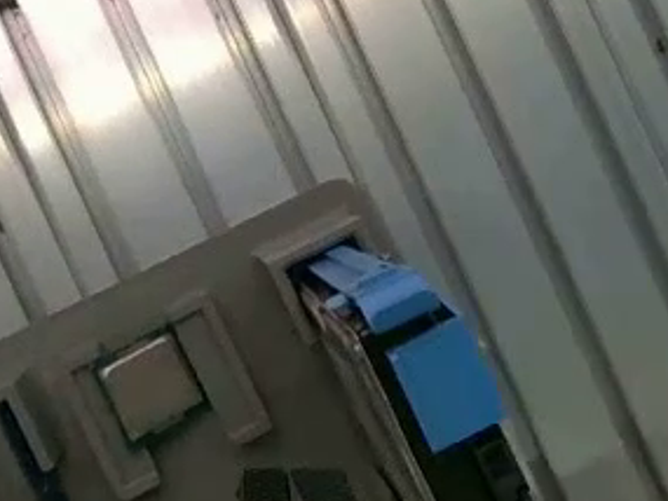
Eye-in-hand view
* **width across the small square chip at pixel (x=153, y=389) (inches):** 1.3
* **the disk at pixel (x=423, y=373) vs the small square chip at pixel (x=153, y=389) closest:** disk
